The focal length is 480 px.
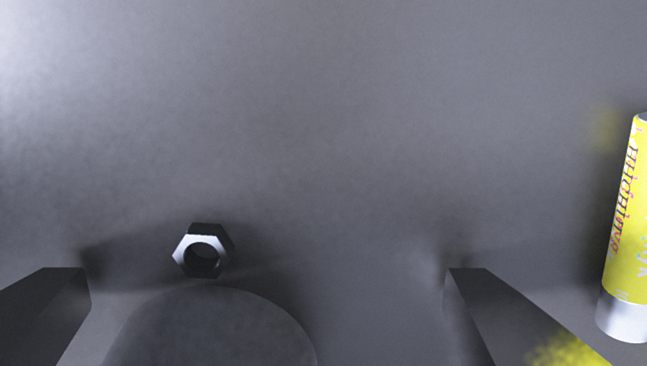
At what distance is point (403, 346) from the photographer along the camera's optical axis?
0.106 metres

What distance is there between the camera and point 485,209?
0.093m

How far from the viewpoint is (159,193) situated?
91 millimetres

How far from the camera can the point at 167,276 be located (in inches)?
3.88

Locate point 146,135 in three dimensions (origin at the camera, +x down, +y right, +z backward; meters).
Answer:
(-0.009, -0.032, -0.086)

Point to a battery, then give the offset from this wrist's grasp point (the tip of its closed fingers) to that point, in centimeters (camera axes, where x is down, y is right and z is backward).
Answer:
(628, 249), offset (-0.9, 6.7, 0.9)

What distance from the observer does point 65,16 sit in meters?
0.078

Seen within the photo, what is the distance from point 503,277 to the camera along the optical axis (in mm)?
99

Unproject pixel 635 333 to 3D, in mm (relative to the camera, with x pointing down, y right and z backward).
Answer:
(29, 60, -92)

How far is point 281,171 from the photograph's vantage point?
0.089m

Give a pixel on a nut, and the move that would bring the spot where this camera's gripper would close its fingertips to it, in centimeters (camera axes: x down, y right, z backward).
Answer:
(198, 262), offset (-0.5, -1.3, 0.1)

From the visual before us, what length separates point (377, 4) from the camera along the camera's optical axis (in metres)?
0.078

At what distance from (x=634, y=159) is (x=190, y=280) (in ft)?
0.283
